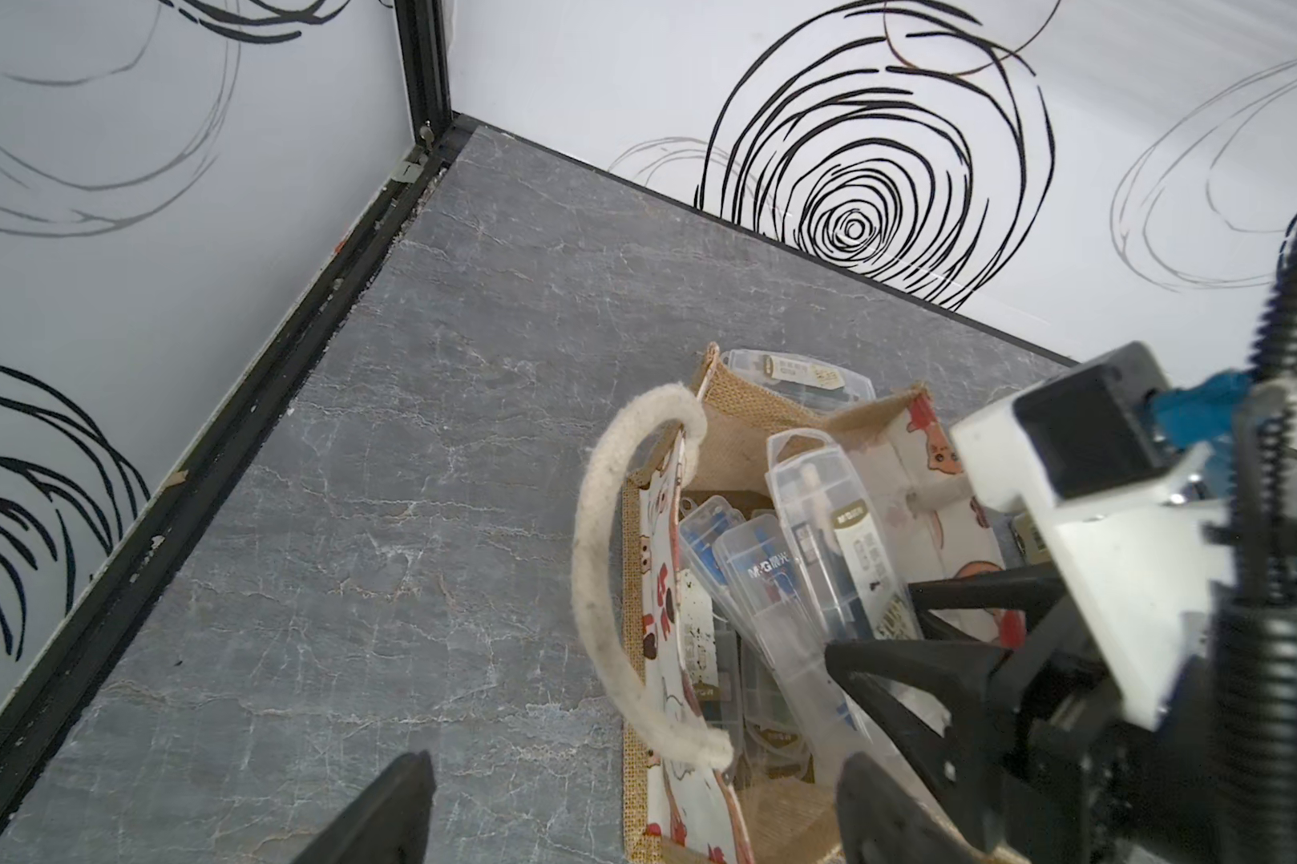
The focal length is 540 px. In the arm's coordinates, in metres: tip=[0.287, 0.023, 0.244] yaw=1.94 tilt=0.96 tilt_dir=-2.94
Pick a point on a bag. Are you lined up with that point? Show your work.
Bag: pixel (729, 857)
Going straight down, the gripper lands at: (541, 766)
Offset right in the image ≈ 0.059 m
Offset up in the image ≈ -0.027 m
Image right, in the arm's axes = (cos(yaw), sin(yaw)) = (cos(1.94), sin(1.94)) = (-0.361, 0.933)
Image up, in the arm's axes = (-sin(yaw), cos(yaw)) = (-0.933, -0.361)
Move = offset right × image right + offset up × image up = 0.059 × (-0.361, 0.933) + (-0.027) × (-0.933, -0.361) = (0.004, 0.065) m
New position = tip + move = (0.287, 0.023) + (0.004, 0.065) = (0.291, 0.088) m
Distance to move = √(0.004² + 0.065²) = 0.065 m
Lined up (within 0.02 m)? 0.065 ≥ 0.02, so no
